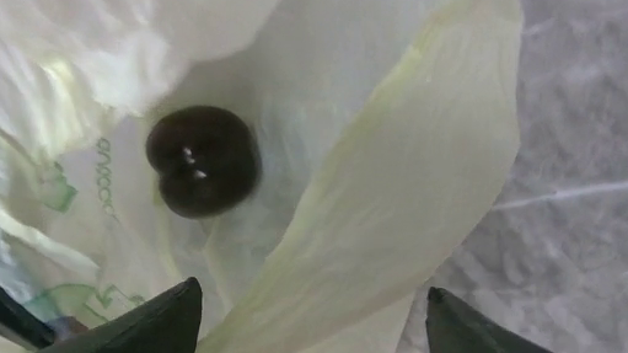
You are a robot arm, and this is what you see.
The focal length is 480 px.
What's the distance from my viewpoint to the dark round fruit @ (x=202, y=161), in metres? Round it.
0.26
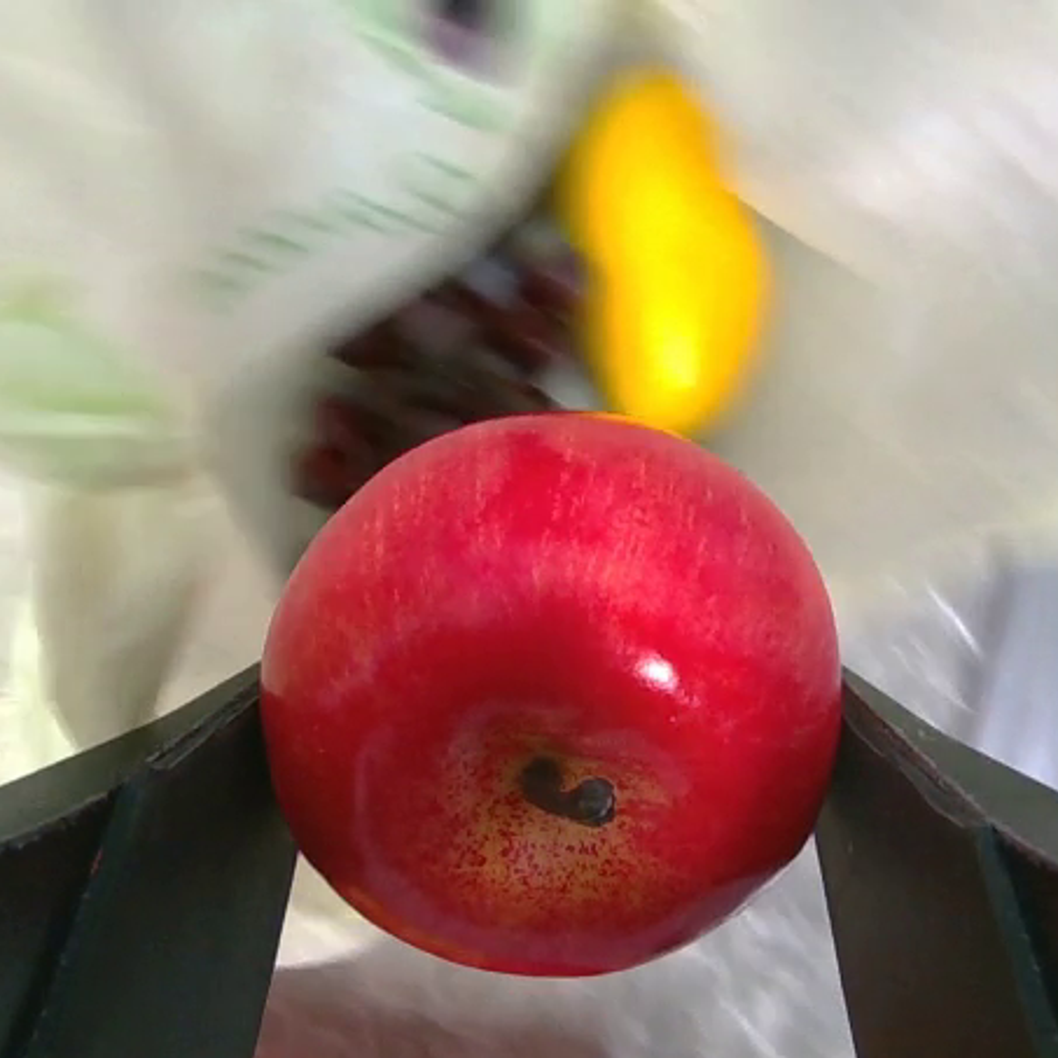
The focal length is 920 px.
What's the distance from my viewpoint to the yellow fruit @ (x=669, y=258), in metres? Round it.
0.28
